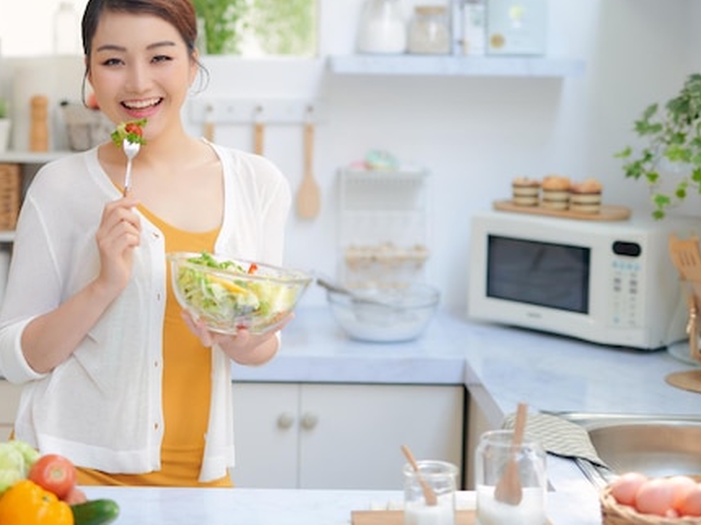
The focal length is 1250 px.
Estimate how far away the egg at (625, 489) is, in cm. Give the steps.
Endpoints: (637, 472), (620, 504)
Actual size: about 4.5 cm
Size in the image = sqrt((637 - 620)^2 + (504 - 472)^2) = 36 px
Distance = focal length * actual size / size in the image = 1250 * 4.5 / 36 = 156.2 cm
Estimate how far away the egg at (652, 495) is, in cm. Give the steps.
Endpoints: (635, 499), (673, 499)
Actual size: about 4.7 cm
Size in the image = 673 - 635 = 38 px
Distance = focal length * actual size / size in the image = 1250 * 4.7 / 38 = 154.6 cm
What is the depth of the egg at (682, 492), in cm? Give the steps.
Endpoints: (677, 476), (677, 509)
Actual size: about 4.0 cm
Size in the image = 509 - 476 = 33 px
Distance = focal length * actual size / size in the image = 1250 * 4.0 / 33 = 151.5 cm
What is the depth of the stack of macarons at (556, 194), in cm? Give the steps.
Endpoints: (511, 188), (601, 196)
Actual size: about 22.9 cm
Size in the image = sqrt((601 - 511)^2 + (196 - 188)^2) = 90 px
Distance = focal length * actual size / size in the image = 1250 * 22.9 / 90 = 318.1 cm
